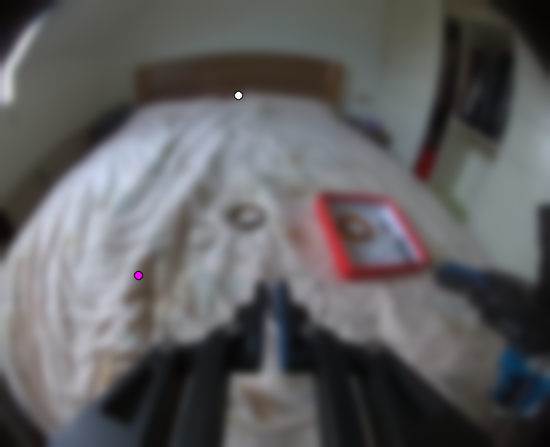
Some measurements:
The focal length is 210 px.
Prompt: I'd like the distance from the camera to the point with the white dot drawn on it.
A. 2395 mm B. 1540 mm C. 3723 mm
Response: B

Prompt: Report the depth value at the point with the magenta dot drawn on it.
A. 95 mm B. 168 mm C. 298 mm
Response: C

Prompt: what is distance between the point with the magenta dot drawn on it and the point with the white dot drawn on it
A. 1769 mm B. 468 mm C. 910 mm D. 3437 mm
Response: A

